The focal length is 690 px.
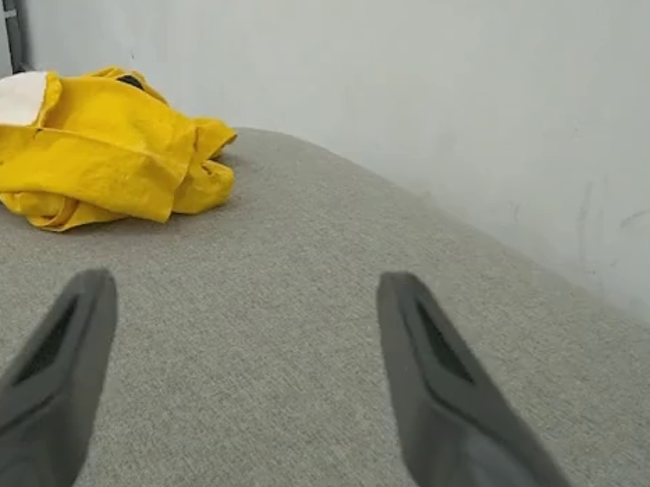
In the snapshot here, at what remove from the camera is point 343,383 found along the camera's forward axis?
0.29 m

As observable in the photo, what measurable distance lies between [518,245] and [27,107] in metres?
0.39

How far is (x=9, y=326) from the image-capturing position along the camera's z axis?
0.30 m

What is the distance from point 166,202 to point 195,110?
0.60 m

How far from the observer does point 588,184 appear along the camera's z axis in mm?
513

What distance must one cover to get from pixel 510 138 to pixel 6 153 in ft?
1.22

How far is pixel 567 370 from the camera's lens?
0.32m

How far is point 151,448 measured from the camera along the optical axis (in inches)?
9.83

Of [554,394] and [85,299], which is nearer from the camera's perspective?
[85,299]

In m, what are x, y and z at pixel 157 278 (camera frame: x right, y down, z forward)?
(-0.086, 0.018, 0.347)

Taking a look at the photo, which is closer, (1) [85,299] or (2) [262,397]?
(1) [85,299]

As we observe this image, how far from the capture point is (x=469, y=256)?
1.387 ft

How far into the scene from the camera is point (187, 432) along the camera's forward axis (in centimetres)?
25.8

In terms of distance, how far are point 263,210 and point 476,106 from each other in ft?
0.77

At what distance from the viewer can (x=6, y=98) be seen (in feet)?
1.44

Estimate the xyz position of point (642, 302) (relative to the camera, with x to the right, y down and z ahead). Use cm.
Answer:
(21.8, 4.0, 50.5)

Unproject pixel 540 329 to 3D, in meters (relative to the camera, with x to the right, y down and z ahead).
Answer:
(0.105, 0.042, 0.356)

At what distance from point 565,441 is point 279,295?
0.462ft

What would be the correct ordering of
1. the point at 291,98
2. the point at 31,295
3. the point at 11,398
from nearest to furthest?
1. the point at 11,398
2. the point at 31,295
3. the point at 291,98

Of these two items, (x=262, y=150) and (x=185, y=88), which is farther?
(x=185, y=88)

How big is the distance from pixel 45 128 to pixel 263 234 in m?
0.15

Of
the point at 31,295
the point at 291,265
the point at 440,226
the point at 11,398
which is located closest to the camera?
the point at 11,398

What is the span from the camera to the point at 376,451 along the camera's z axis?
0.26 m
